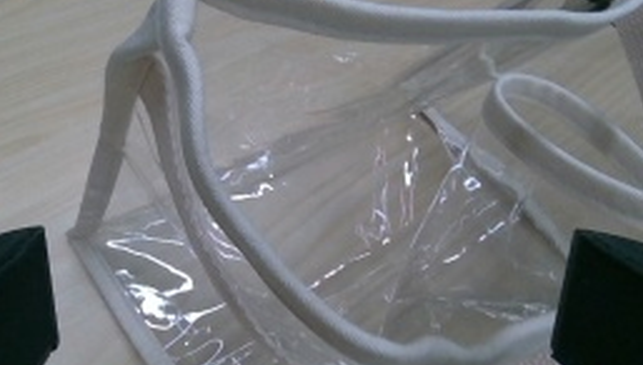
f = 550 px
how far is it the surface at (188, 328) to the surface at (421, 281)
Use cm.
13
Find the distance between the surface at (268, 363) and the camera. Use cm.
26
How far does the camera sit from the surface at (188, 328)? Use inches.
10
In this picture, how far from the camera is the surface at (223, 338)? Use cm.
26
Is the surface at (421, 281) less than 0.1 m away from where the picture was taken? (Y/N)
N
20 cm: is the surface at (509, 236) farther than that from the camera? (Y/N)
Y
